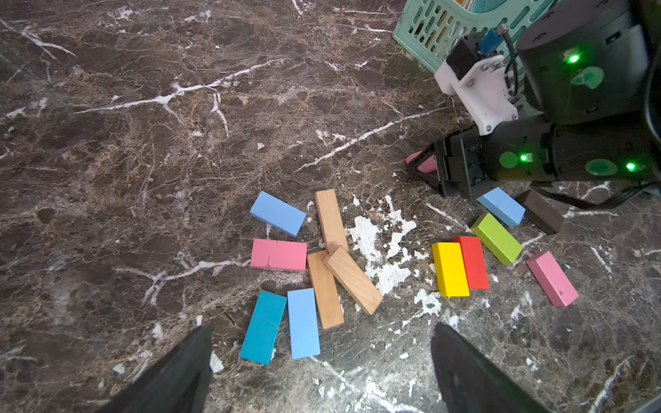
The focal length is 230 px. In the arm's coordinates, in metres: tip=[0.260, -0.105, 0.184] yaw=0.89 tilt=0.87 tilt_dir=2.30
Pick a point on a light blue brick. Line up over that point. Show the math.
Light blue brick: at (269, 210)
Spot straight below the gripper: (295, 317)
Offset right in the image ≈ -0.035 m
Offset up in the image ≈ 0.110 m
Image right, in the arm's axes = (cos(yaw), sin(yaw)) = (cos(0.89), sin(0.89)) = (0.629, 0.777)
Image up, in the arm's axes = (-sin(yaw), cos(yaw)) = (-0.777, 0.629)
Move = offset right · image right + offset up · image up = -0.035 · (0.629, 0.777) + 0.110 · (-0.777, 0.629) = (-0.107, 0.042) m
Goal = tip + move = (0.260, -0.105) + (-0.107, 0.042) = (0.153, -0.063) m
Length of the move = √((-0.107)² + 0.042²) = 0.115 m
Lined up before moving (within 0.02 m)? 0.115 ≥ 0.02, so no
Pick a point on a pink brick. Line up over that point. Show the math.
Pink brick: at (549, 274)
Spot straight below the gripper: (295, 317)
Offset right in the image ≈ 0.328 m
Offset up in the image ≈ 0.044 m
Image right, in the arm's axes = (cos(yaw), sin(yaw)) = (cos(0.89), sin(0.89)) = (0.629, 0.777)
Image up, in the arm's axes = (-sin(yaw), cos(yaw)) = (-0.777, 0.629)
Move = offset right · image right + offset up · image up = 0.328 · (0.629, 0.777) + 0.044 · (-0.777, 0.629) = (0.172, 0.283) m
Goal = tip + move = (0.260, -0.105) + (0.172, 0.283) = (0.432, 0.178) m
Length of the move = √(0.172² + 0.283²) = 0.331 m
Lined up before moving (within 0.02 m)? 0.331 ≥ 0.02, so no
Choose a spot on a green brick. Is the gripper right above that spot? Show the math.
Green brick: at (487, 228)
Spot straight below the gripper: (295, 317)
Offset right in the image ≈ 0.249 m
Offset up in the image ≈ 0.098 m
Image right, in the arm's axes = (cos(yaw), sin(yaw)) = (cos(0.89), sin(0.89)) = (0.629, 0.777)
Image up, in the arm's axes = (-sin(yaw), cos(yaw)) = (-0.777, 0.629)
Move = offset right · image right + offset up · image up = 0.249 · (0.629, 0.777) + 0.098 · (-0.777, 0.629) = (0.080, 0.255) m
Goal = tip + move = (0.260, -0.105) + (0.080, 0.255) = (0.340, 0.150) m
Length of the move = √(0.080² + 0.255²) = 0.267 m
Lined up (within 0.02 m)? 0.267 ≥ 0.02, so no
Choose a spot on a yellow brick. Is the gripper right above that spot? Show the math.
Yellow brick: at (448, 260)
Spot straight below the gripper: (295, 317)
Offset right in the image ≈ 0.185 m
Offset up in the image ≈ 0.059 m
Image right, in the arm's axes = (cos(yaw), sin(yaw)) = (cos(0.89), sin(0.89)) = (0.629, 0.777)
Image up, in the arm's axes = (-sin(yaw), cos(yaw)) = (-0.777, 0.629)
Move = offset right · image right + offset up · image up = 0.185 · (0.629, 0.777) + 0.059 · (-0.777, 0.629) = (0.071, 0.181) m
Goal = tip + move = (0.260, -0.105) + (0.071, 0.181) = (0.331, 0.076) m
Length of the move = √(0.071² + 0.181²) = 0.194 m
Lined up (within 0.02 m)? 0.194 ≥ 0.02, so no
